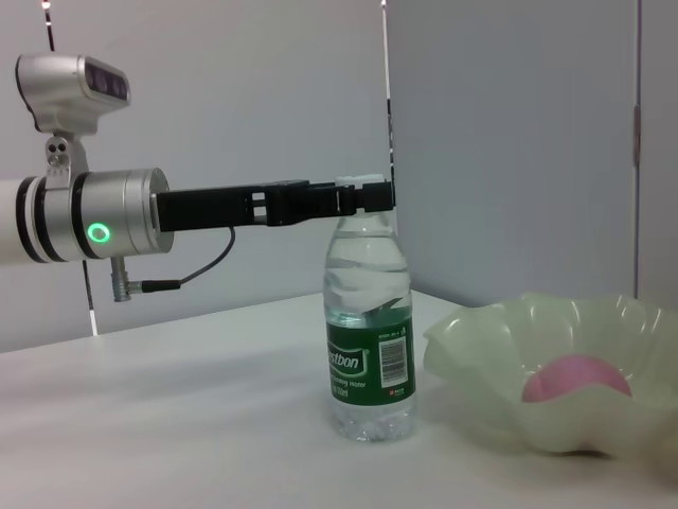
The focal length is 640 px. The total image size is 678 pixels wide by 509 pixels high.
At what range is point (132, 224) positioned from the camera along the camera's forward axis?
40.1 cm

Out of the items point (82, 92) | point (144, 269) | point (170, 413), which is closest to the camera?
point (82, 92)

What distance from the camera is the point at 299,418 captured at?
481mm

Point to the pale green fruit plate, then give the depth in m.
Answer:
[476,350], 0.502 m

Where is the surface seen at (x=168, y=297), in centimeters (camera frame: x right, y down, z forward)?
(-21.5, 5.0, 78.1)

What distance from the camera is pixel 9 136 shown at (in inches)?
26.84

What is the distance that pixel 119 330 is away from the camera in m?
0.765

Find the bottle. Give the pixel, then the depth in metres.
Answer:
(369,339), 0.415 metres

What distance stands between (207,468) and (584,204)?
38.8 centimetres

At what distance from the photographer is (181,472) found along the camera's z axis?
413 mm

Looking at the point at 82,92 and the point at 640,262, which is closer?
the point at 82,92

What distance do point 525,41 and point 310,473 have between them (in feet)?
1.451

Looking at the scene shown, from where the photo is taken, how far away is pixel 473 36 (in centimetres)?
68.2

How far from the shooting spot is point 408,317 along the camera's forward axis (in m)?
0.426

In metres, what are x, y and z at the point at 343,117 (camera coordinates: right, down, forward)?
(-0.003, -0.181, 0.835)

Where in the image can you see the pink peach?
(578, 381)

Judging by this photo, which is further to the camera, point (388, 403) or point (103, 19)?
point (103, 19)

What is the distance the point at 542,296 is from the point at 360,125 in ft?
1.307

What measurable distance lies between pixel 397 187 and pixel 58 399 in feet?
1.638

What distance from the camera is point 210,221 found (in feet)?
1.328
